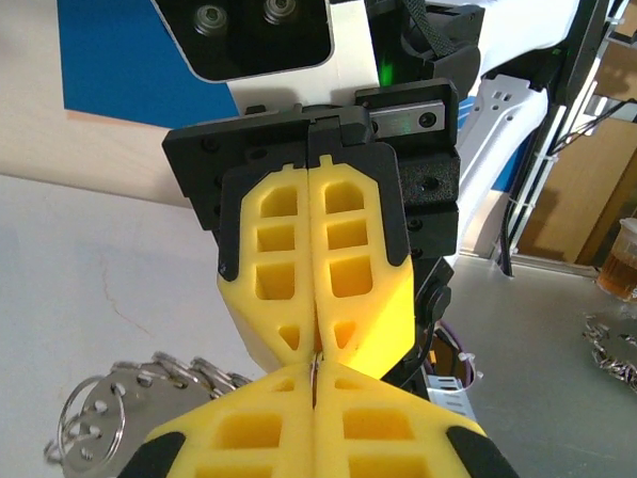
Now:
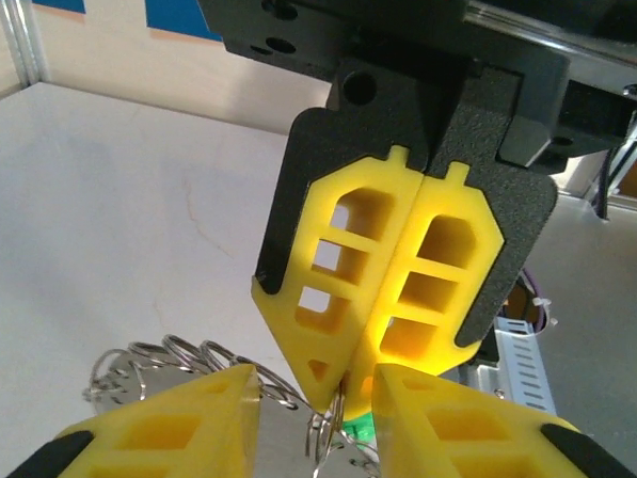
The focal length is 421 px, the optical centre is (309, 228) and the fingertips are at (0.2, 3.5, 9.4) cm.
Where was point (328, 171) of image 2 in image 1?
[250, 188]
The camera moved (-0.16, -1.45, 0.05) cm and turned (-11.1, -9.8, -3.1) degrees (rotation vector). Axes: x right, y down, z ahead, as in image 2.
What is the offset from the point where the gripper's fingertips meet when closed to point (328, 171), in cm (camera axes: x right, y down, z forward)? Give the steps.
Same point in image 1: (250, 188)
Lens distortion: small
Corrected for the turn = (250, 188) rotated by (11.1, 9.8, 3.1) degrees = (326, 102)
Disparity in y = 102 - 171 = -69 px
Pixels from centre = 102 - 228 = -126 px
Depth = (focal length * move down - pixels from centre * move ahead) / disparity = (421 * (-1.45) - (-126) * 0.05) / (-69) = (-610.45 - (-6.3)) / (-69) = -604.15 / (-69) = 8.8 cm
Right of the camera = (x - centre x) * depth / focal length = (328 - 309) * 8.8 / 421 = 0.4 cm
Down from the camera = (y - centre y) * depth / focal length = (171 - 228) * 8.8 / 421 = -1.2 cm
From the fingertips = (right, down, depth) - fingertips = (0.4, -1.2, 8.8) - (0.2, 3.5, 9.4) = (0.2, -4.7, -0.6) cm
Would the fingertips close on that exact spot? no
